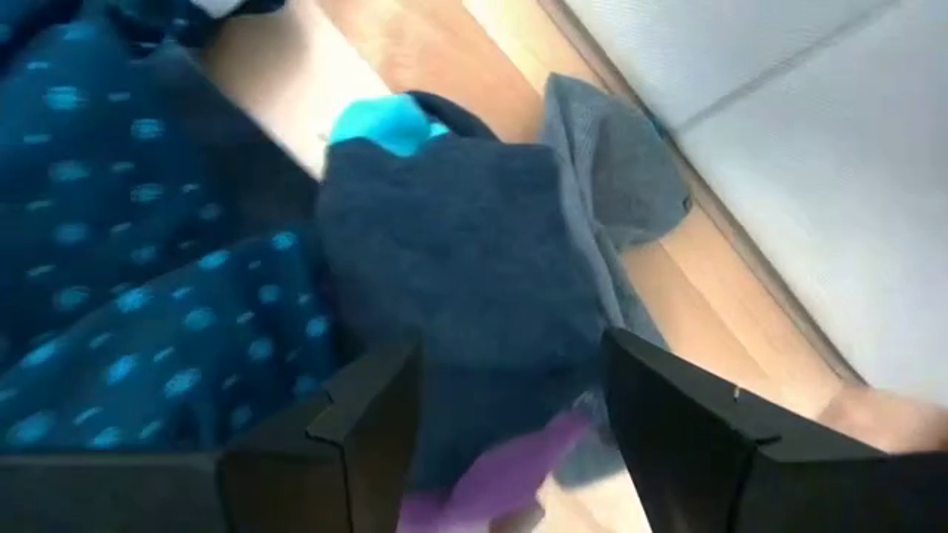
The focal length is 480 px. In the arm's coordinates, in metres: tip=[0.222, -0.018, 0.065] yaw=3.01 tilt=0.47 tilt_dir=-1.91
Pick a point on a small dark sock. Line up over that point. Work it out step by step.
Small dark sock: pixel (461, 267)
Going straight down, the gripper lands at: (499, 341)
Gap right in the image ≈ -0.010 m
Gap up in the image ≈ 0.022 m
Image right, in the arm's axes = (cos(yaw), sin(yaw)) = (cos(3.01), sin(3.01)) = (-0.991, 0.131)
Image up, in the arm's axes = (-sin(yaw), cos(yaw)) = (-0.131, -0.991)
Move = gap right × image right + gap up × image up = -0.010 × (-0.991, 0.131) + 0.022 × (-0.131, -0.991) = (0.007, -0.023) m
Goal = tip + move = (0.222, -0.018) + (0.007, -0.023) = (0.229, -0.041) m
Distance to move = √(0.007² + (-0.023)²) = 0.024 m
Lined up already (within 0.02 m)? 0.024 ≥ 0.02, so no
